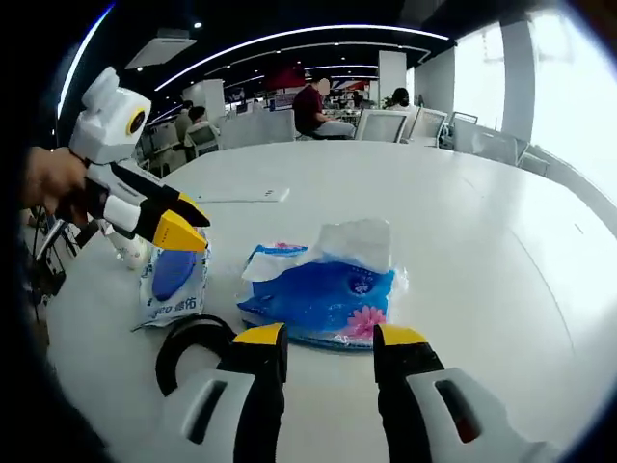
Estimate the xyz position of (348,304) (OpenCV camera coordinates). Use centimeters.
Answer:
(1.9, 6.0, 16.9)

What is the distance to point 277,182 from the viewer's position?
46.7cm

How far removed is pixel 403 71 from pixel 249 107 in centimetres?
360.1

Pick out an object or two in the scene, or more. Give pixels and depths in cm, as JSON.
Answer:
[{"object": "blue tissue pack", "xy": [326, 289], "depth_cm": 17.8}]

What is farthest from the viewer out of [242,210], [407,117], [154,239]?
[407,117]

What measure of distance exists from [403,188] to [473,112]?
314.9cm

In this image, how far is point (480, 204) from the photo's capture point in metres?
0.37

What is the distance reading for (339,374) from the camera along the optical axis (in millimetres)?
141

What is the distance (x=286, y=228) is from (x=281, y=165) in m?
0.36

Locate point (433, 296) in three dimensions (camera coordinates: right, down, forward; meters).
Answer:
(0.118, 0.068, 0.197)

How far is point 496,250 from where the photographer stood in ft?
0.81

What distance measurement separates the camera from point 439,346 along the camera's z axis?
150 mm

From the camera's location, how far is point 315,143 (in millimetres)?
849

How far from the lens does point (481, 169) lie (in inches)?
23.96

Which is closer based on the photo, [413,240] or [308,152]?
[413,240]

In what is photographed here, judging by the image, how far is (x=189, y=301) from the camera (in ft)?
0.58

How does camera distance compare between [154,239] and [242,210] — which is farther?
[242,210]

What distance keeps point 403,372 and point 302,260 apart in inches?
4.47
